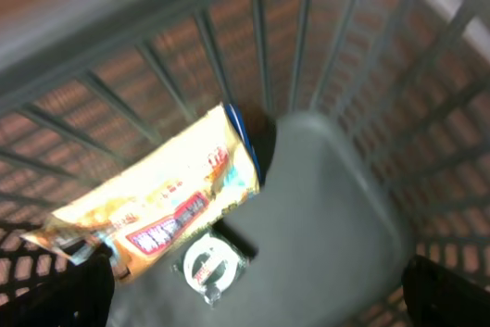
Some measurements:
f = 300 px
Q1. gripper pushed 0.1 metres where it points... still short of the yellow packet located at (150,208)?
A1. Yep

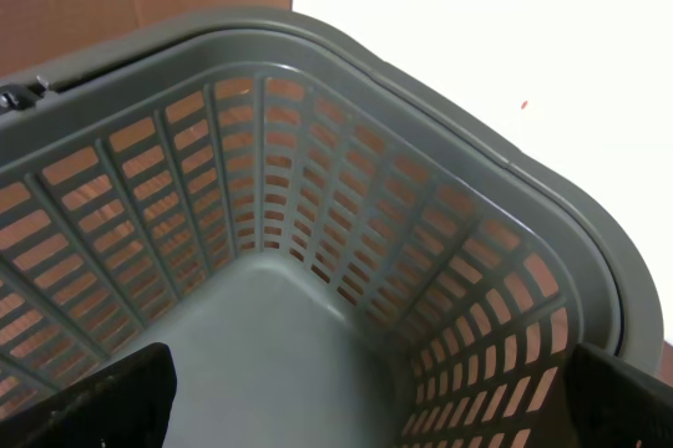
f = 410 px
Q2. gripper pushed 0.075 metres where it points... still short of the grey basket located at (489,162)?
A2. Yep

